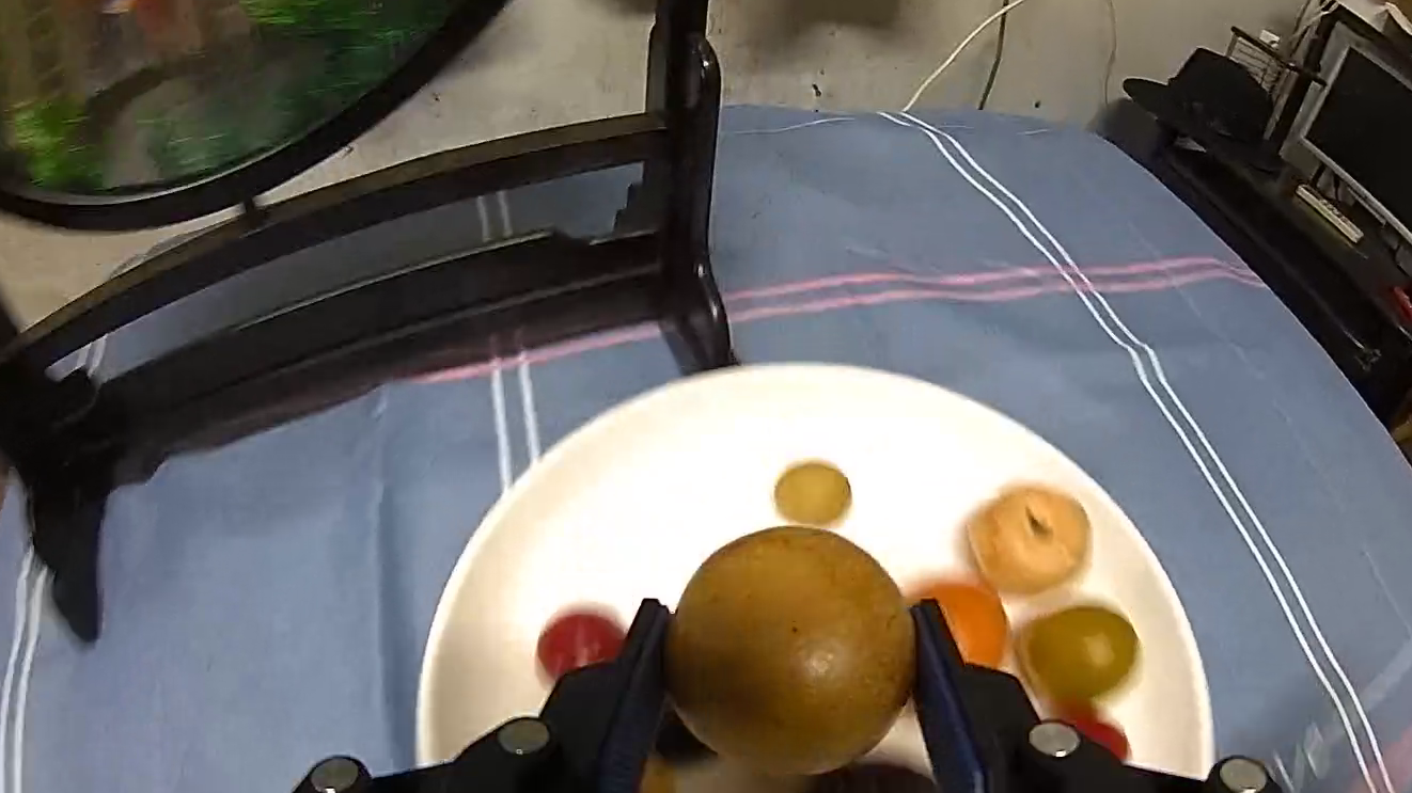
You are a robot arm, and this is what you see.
Would the small fruit near (x=1026, y=536) lead if the small fruit near (x=1026, y=536) and the pale round fruit near (x=788, y=637) got reeled in toward the camera together?
[a] no
[b] yes
[a] no

To slide the small fruit near (x=1026, y=536) horizontally in the image until it touches the pale round fruit near (x=788, y=637), which way does the small fruit near (x=1026, y=536) move, right or left?
[a] right
[b] left
[b] left

On which side should I place a label so it sits over the small fruit near (x=1026, y=536), right or left?
[a] left
[b] right
[b] right

Stretching a string straight from the camera to each, which of the small fruit near (x=1026, y=536) or the pale round fruit near (x=788, y=637) needs more string?
[a] the small fruit
[b] the pale round fruit
[a] the small fruit

